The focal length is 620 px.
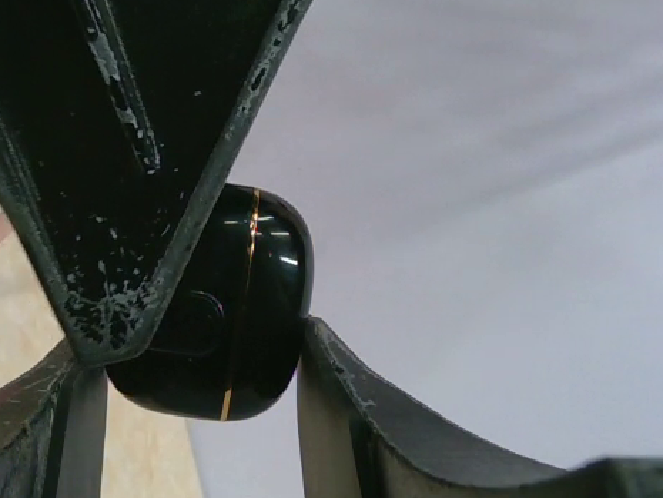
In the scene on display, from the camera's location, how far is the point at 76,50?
0.261ft

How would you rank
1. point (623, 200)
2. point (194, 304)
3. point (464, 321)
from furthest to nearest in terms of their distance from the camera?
point (464, 321) > point (623, 200) > point (194, 304)

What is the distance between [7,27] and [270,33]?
0.035 metres

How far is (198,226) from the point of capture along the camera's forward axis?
95mm

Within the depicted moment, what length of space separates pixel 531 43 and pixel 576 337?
249mm

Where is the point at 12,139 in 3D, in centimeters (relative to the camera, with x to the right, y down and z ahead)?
(-4.6, -1.6, 8.3)

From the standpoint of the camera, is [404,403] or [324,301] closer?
[404,403]

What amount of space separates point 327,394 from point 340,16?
0.522 meters

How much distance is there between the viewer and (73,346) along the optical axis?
0.324 ft

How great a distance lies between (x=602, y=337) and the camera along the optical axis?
0.558 m

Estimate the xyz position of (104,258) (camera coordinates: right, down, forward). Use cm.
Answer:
(-3.6, 0.2, 9.4)

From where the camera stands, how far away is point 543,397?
57.2 cm

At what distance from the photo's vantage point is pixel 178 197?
0.092 metres

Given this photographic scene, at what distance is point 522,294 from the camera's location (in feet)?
1.858

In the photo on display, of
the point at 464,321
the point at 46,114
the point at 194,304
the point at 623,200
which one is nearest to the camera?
the point at 46,114

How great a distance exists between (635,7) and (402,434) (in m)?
0.542

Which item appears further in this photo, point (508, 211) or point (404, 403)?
point (508, 211)

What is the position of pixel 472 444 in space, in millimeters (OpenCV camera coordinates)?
(17, 25, 82)

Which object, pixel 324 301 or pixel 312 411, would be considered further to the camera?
pixel 324 301

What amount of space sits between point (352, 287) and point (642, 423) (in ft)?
0.859

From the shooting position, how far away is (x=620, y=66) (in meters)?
0.534

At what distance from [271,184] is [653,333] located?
1.140ft

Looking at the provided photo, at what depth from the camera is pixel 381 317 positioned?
0.594 metres
